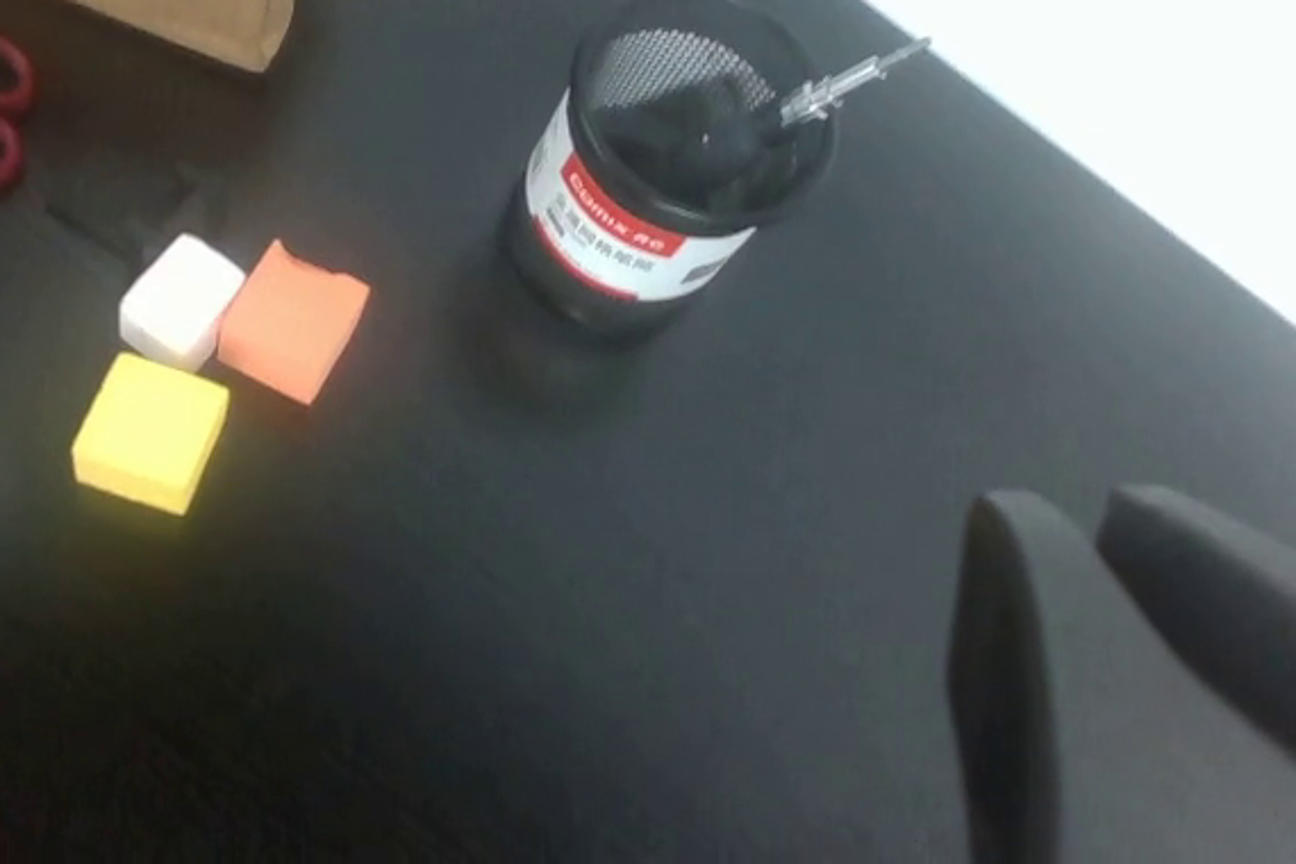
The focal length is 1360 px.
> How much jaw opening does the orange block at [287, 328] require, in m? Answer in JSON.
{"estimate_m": 0.038}
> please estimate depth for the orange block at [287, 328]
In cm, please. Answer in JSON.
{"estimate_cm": 43.9}
